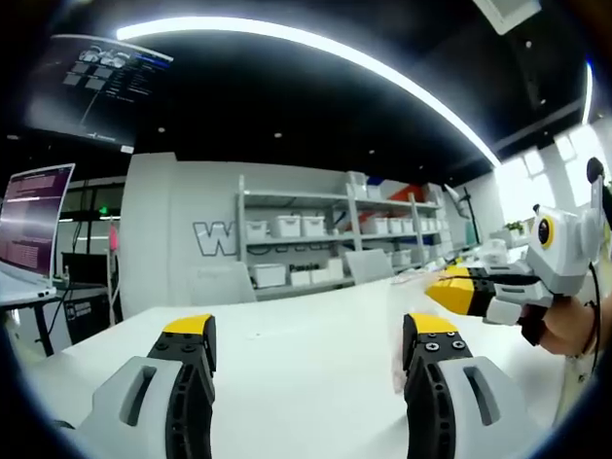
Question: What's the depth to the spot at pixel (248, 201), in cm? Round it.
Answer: 261 centimeters

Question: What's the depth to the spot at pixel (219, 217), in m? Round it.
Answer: 2.75 meters

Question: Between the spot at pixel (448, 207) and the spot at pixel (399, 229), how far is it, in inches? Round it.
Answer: 102 inches

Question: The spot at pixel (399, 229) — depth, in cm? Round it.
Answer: 339 centimeters

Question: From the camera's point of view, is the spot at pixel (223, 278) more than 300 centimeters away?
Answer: no

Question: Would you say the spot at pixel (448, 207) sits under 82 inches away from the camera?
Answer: no

